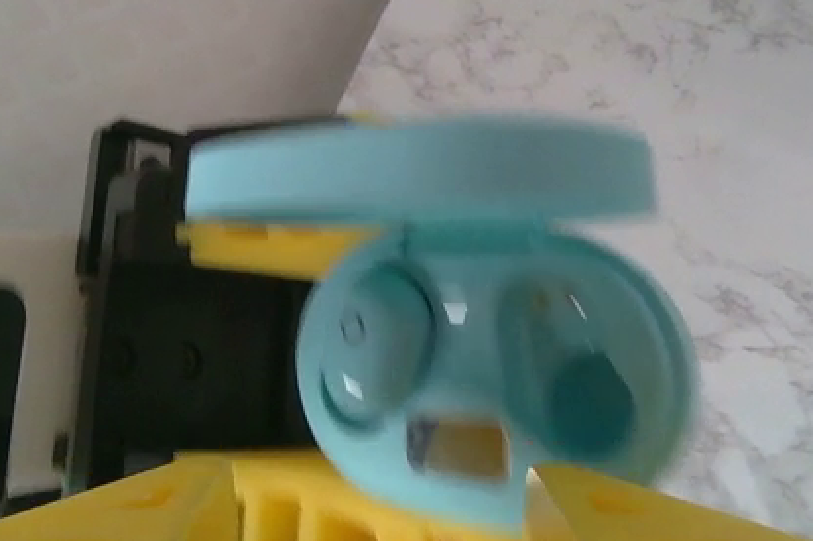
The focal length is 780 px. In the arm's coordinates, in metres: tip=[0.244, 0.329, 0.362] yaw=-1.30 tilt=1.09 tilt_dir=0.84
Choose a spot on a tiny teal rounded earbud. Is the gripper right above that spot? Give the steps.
Tiny teal rounded earbud: at (378, 359)
Going straight down, the gripper lands at: (464, 496)
Offset right in the image ≈ -0.006 m
Offset up in the image ≈ 0.018 m
Image right, in the arm's axes = (cos(yaw), sin(yaw)) = (cos(-1.30), sin(-1.30)) = (0.267, -0.964)
Image up, in the arm's axes = (-sin(yaw), cos(yaw)) = (0.964, 0.267)
Move = offset right × image right + offset up × image up = -0.006 × (0.267, -0.964) + 0.018 × (0.964, 0.267) = (0.016, 0.011) m
New position = tip + move = (0.244, 0.329) + (0.016, 0.011) = (0.260, 0.340) m
Distance to move = √(0.016² + 0.011²) = 0.019 m
Lined up (within 0.02 m)? 0.019 < 0.02, so yes
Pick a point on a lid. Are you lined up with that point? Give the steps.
Lid: at (487, 168)
Going straight down, the gripper lands at: (464, 496)
Offset right in the image ≈ 0.032 m
Offset up in the image ≈ 0.028 m
Image right, in the arm's axes = (cos(yaw), sin(yaw)) = (cos(-1.30), sin(-1.30)) = (0.267, -0.964)
Image up, in the arm's axes = (-sin(yaw), cos(yaw)) = (0.964, 0.267)
Move = offset right × image right + offset up × image up = 0.032 × (0.267, -0.964) + 0.028 × (0.964, 0.267) = (0.036, -0.023) m
New position = tip + move = (0.244, 0.329) + (0.036, -0.023) = (0.280, 0.306) m
Distance to move = √(0.036² + (-0.023)²) = 0.043 m
Lined up (within 0.02 m)? 0.043 ≥ 0.02, so no
